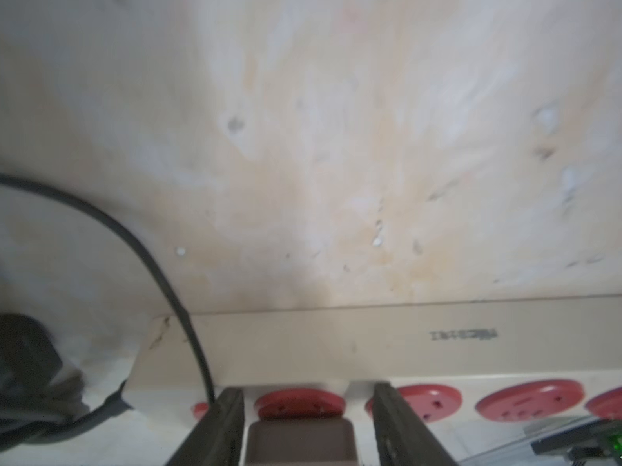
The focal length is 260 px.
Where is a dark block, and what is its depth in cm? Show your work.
Location: (298, 441)
Edge pixels: (247, 440), (355, 440)
Size in pixels = 355 - 247 = 108 px
Real size ~ 3.9 cm
Distance = focal length * real size / size in pixels = 260 * 3.9 / 108 = 9.4 cm
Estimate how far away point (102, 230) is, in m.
0.079
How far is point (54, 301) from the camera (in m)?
0.102
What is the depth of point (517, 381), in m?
0.092
